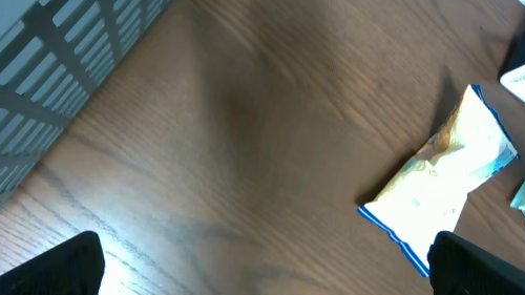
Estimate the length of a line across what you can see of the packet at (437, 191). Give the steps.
True size ≈ 19.0 cm
Endpoints: (394, 240), (499, 124)
Apparent size = √((499 − 394)² + (240 − 124)²) = 156 px
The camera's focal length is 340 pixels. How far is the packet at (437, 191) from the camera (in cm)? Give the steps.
Distance = focal length × true size ÷ apparent size = 340 × 19.0 ÷ 156 = 41.4 cm
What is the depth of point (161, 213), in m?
0.359
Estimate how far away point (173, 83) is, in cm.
37.9
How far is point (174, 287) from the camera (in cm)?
35.4
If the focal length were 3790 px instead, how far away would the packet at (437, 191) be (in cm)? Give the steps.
Distance = focal length × true size ÷ apparent size = 3790 × 19.0 ÷ 156 = 461.6 cm
